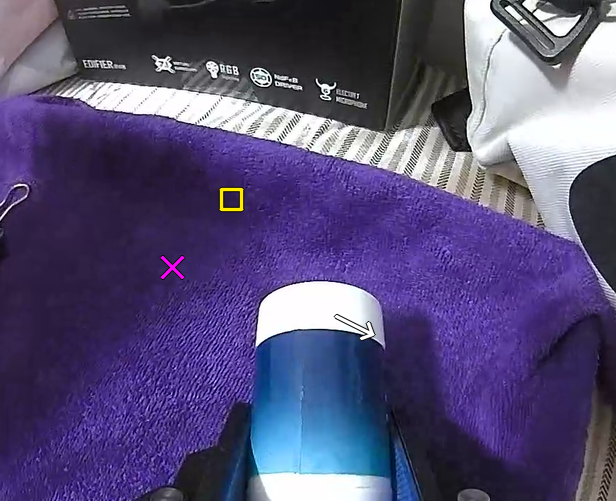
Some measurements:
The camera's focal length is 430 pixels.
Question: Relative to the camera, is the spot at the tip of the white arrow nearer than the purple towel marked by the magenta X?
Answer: yep

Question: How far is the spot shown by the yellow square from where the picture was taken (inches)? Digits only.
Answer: 6.1

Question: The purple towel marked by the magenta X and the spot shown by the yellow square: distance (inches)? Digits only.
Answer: 1.3

